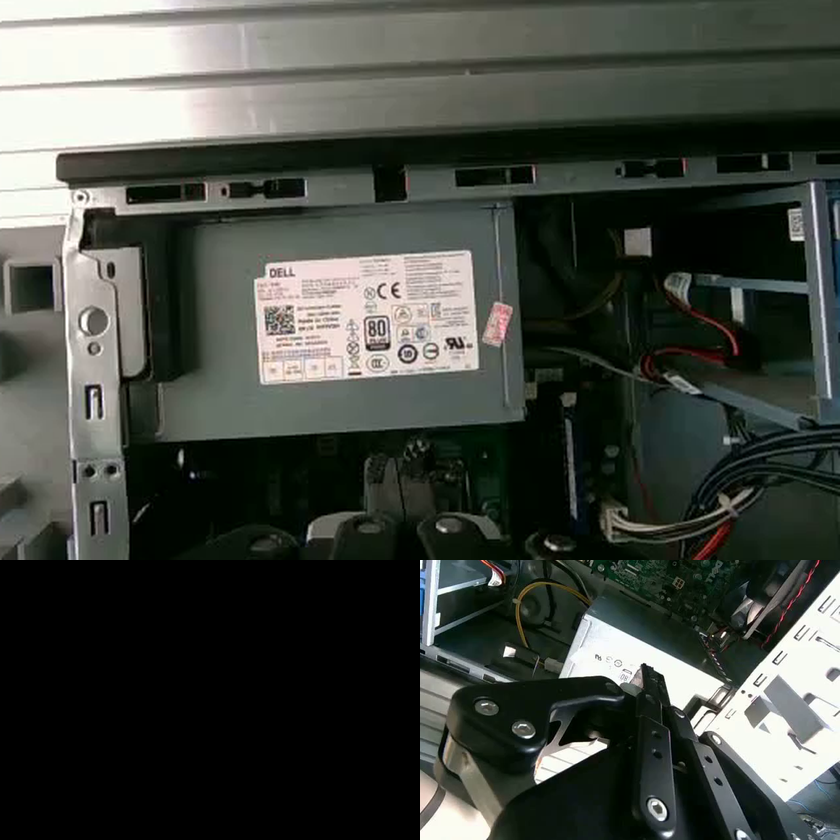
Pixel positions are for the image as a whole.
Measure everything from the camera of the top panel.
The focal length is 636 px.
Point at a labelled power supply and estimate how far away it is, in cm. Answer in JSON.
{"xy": [344, 324], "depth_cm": 22.3}
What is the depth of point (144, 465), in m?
0.235
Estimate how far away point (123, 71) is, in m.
0.381
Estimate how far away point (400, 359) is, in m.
0.223
